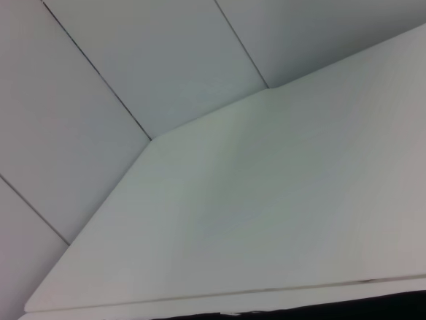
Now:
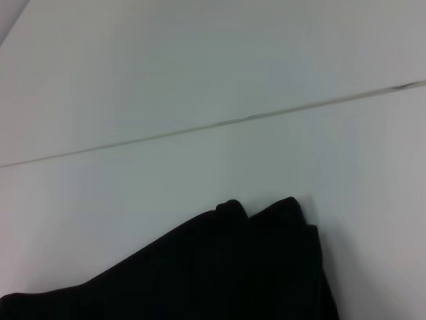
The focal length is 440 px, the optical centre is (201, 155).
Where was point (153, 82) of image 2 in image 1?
[205, 251]
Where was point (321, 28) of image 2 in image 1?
[322, 227]
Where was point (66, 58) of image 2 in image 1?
[146, 223]
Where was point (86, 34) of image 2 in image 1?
[164, 205]
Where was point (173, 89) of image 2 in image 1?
[218, 259]
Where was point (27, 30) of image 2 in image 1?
[122, 195]
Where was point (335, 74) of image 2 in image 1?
[327, 263]
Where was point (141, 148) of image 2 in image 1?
[190, 304]
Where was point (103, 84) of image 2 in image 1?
[170, 248]
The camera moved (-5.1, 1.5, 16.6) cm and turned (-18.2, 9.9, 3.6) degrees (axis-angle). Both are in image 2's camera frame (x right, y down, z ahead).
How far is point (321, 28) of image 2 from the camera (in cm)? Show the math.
In image 1: (322, 227)
Lens distortion: small
Corrected for the turn = (322, 227) rotated by (18.2, -9.9, -3.6) degrees = (242, 81)
Shift in x = 242 − 321 = -79 px
Pixels from centre = 242 − 201 = 41 px
Depth = (focal length × move right − pixels from centre × move ahead) / shift = (440 × (-5.1) − 41 × 16.6) / (-79) = (-2244 − 680.6) / (-79) = -2924.6 / (-79) = 37.0 cm
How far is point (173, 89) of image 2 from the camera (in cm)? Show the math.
In image 1: (218, 259)
Lens distortion: small
Corrected for the turn = (218, 259) rotated by (18.2, -9.9, -3.6) degrees = (144, 118)
Shift in x = 144 − 173 = -29 px
Pixels from centre = 144 − 201 = -57 px
Depth = (focal length × move right − pixels from centre × move ahead) / shift = (440 × (-5.1) − (-57) × 16.6) / (-29) = (-2244 − (-946.2)) / (-29) = -1297.8 / (-29) = 44.8 cm
